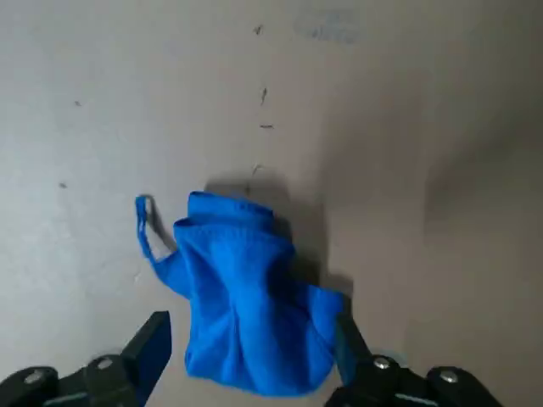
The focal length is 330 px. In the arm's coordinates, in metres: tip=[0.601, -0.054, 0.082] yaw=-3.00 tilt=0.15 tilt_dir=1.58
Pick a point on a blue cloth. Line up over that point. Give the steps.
Blue cloth: at (246, 298)
Spot straight below the gripper: (259, 278)
Gap right in the image ≈ -0.009 m
Gap up in the image ≈ -0.015 m
Image right, in the arm's axes = (cos(yaw), sin(yaw)) = (cos(-3.00), sin(-3.00)) = (-0.990, -0.141)
Image up, in the arm's axes = (-sin(yaw), cos(yaw)) = (0.141, -0.990)
Move = gap right · image right + gap up · image up = -0.009 · (-0.990, -0.141) + (-0.015) · (0.141, -0.990) = (0.007, 0.016) m
New position = tip + move = (0.601, -0.054) + (0.007, 0.016) = (0.608, -0.038) m
Distance to move = √(0.007² + 0.016²) = 0.017 m
Lined up already (within 0.02 m)? 0.017 < 0.02, so yes
